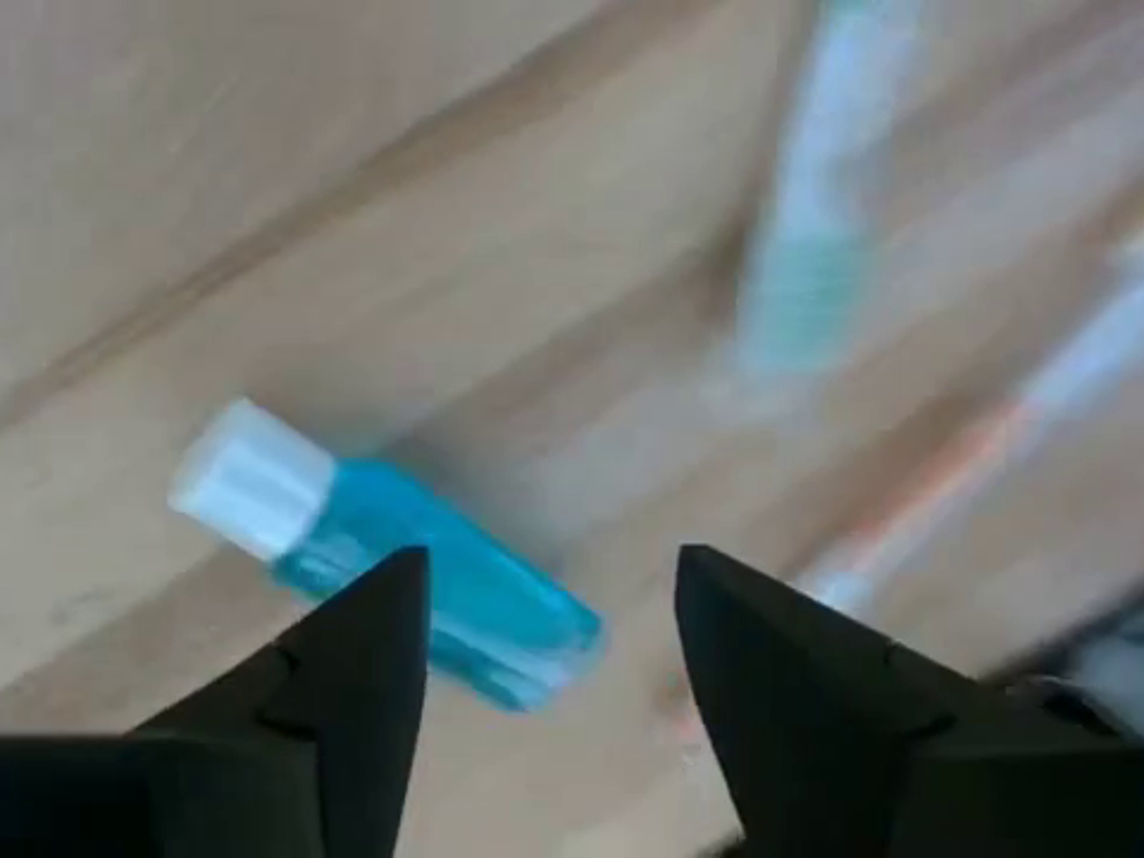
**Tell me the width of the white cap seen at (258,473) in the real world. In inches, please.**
1.0 in

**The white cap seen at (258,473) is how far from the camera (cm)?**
13.1 cm

